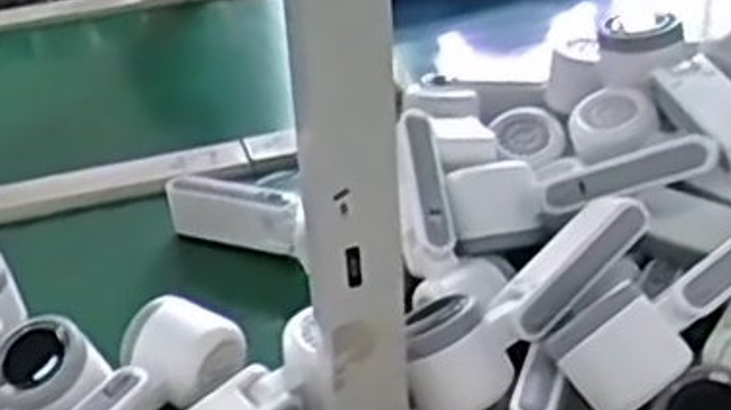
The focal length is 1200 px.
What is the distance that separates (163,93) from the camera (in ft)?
4.363

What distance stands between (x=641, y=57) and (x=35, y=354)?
437mm

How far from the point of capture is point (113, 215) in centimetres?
90.8

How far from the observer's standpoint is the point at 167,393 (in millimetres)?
678

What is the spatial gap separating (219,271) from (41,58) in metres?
0.577

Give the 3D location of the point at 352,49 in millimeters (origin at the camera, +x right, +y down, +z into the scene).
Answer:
(-6, -67, 515)

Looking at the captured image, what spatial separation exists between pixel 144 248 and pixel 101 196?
5.1cm

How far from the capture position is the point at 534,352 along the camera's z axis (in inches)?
25.95

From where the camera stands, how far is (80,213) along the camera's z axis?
92.7 cm

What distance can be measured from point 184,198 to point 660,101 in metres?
0.330

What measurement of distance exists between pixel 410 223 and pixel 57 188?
346 millimetres

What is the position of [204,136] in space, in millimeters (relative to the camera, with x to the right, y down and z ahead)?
(-183, -78, 1341)

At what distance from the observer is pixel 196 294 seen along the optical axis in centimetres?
88.9

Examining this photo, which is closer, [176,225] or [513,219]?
[513,219]

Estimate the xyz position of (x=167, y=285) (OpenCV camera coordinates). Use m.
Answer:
(-0.149, 0.060, 0.897)

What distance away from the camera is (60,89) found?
4.459ft

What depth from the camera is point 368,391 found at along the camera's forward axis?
62.4cm

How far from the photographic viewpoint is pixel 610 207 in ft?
2.258

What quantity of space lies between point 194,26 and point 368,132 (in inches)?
29.62
